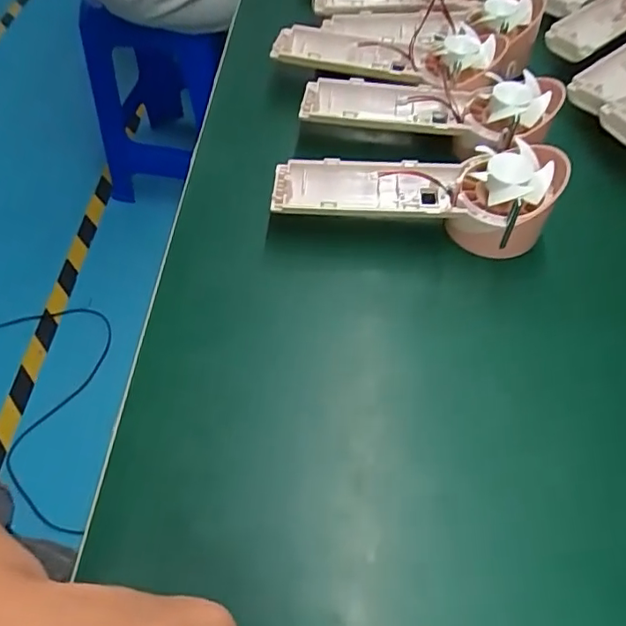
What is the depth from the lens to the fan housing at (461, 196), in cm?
35.1
